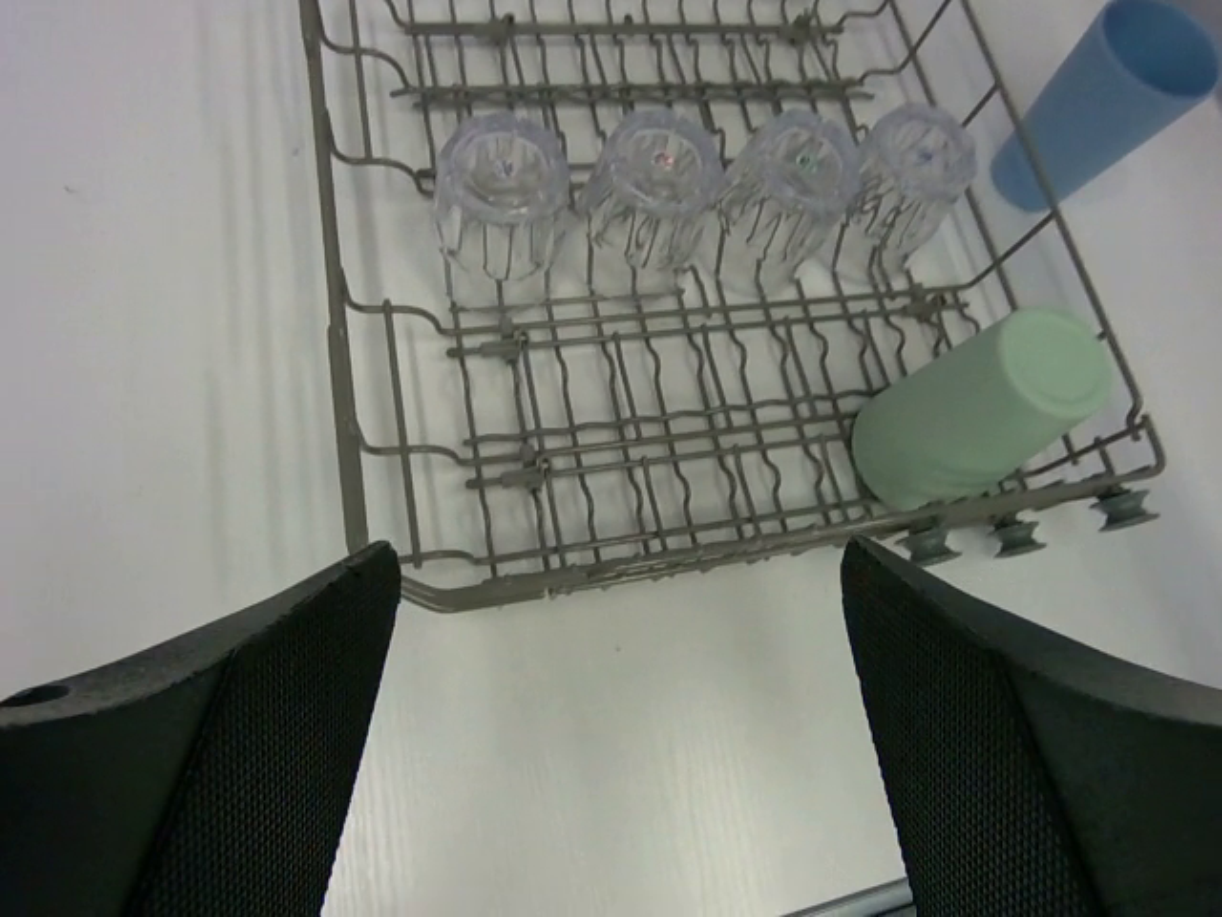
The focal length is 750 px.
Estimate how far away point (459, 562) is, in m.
0.41
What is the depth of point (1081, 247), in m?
0.57
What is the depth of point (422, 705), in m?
0.38
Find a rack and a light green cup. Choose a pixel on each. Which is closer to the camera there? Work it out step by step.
Rack: pixel (566, 438), depth ~ 44.3 cm
Light green cup: pixel (957, 425), depth ~ 38.2 cm
Comparison: 38.2 < 44.3
Closer: light green cup
